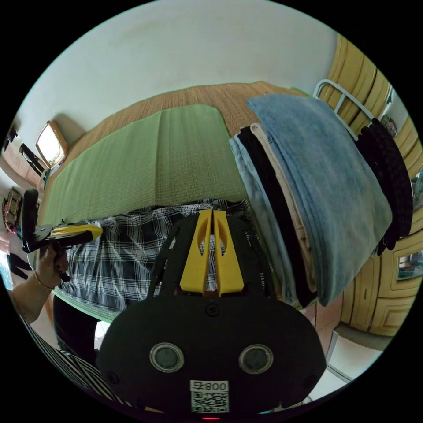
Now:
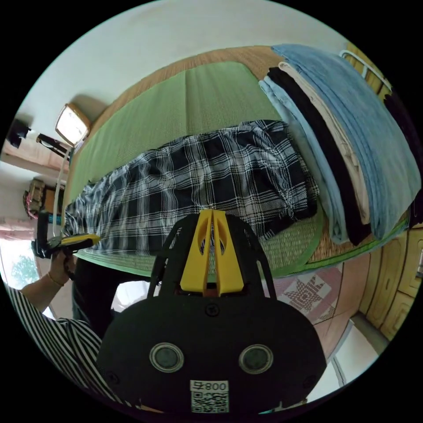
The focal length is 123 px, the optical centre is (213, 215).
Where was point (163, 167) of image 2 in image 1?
[133, 237]
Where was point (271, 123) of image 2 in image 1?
[232, 205]
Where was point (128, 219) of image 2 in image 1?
[104, 278]
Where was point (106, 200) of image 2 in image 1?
[81, 251]
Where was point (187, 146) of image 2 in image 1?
[155, 220]
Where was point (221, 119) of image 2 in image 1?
[188, 189]
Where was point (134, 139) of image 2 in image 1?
[105, 191]
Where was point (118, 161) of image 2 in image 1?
[91, 211]
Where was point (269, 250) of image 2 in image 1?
hidden
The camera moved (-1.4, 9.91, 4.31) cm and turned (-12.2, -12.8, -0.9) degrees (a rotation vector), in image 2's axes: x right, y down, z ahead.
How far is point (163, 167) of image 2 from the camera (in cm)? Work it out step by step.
Match in image 1: (133, 237)
Lens distortion: too large to triangulate
Depth ≈ 25.9 cm
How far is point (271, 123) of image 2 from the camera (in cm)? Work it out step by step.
Match in image 1: (232, 205)
Lens distortion: too large to triangulate
Depth ≈ 17.2 cm
